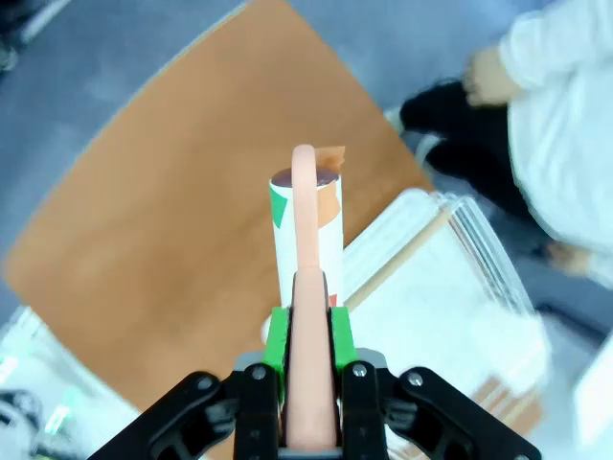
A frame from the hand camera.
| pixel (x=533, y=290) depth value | 1.685 meters |
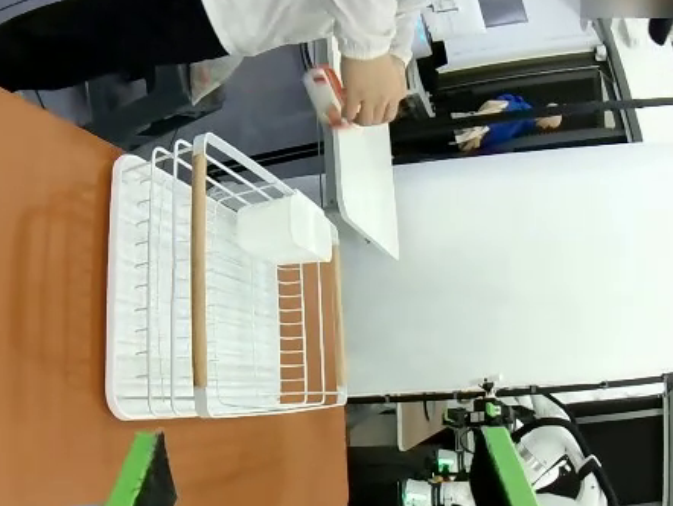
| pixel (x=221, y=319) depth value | 0.792 meters |
